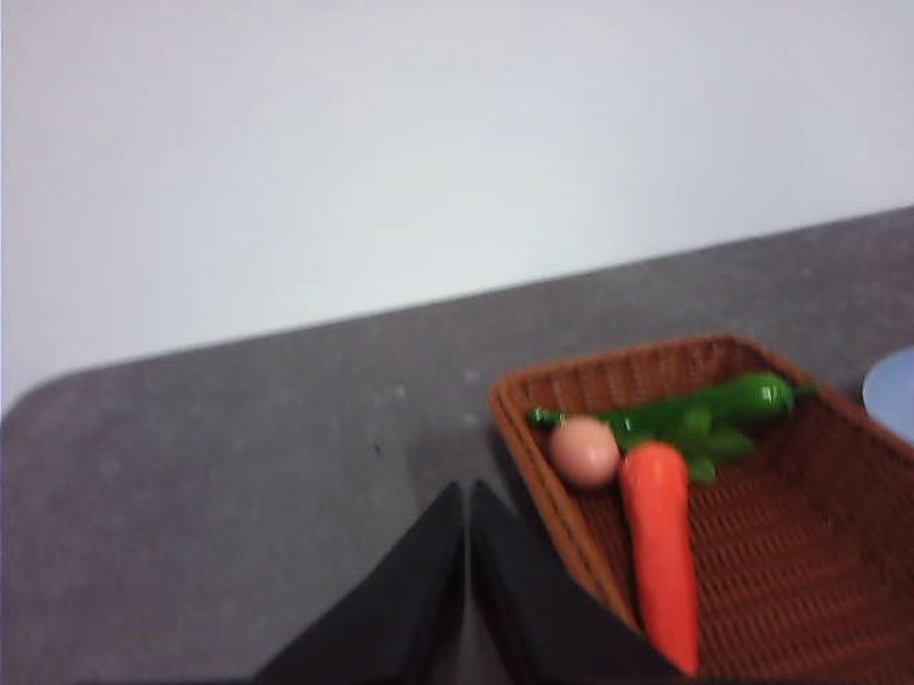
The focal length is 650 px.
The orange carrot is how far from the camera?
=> Depth: 32.1 cm.
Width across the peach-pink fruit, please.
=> It's about 4.3 cm across.
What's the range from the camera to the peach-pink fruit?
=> 39.1 cm, roughly.
